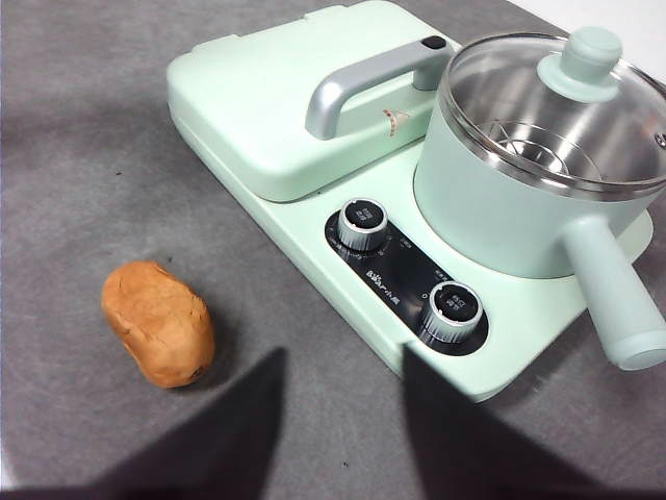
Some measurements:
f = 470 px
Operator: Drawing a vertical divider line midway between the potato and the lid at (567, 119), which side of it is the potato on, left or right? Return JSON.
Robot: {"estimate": "left"}
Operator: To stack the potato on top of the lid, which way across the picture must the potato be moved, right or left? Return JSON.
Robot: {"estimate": "right"}
